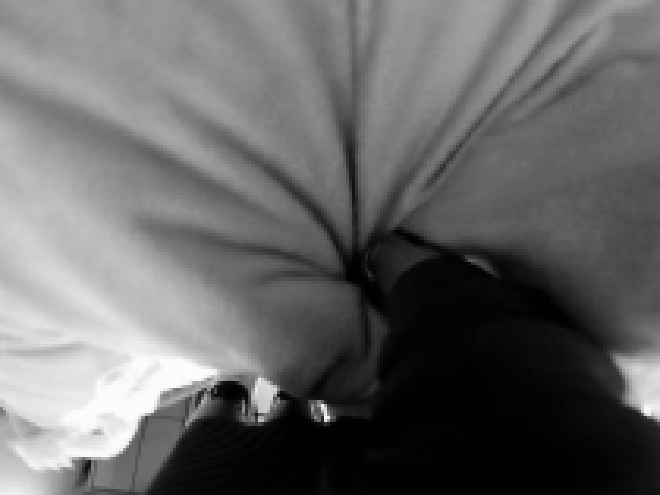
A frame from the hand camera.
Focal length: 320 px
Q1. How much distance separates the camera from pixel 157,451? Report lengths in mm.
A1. 1172 millimetres

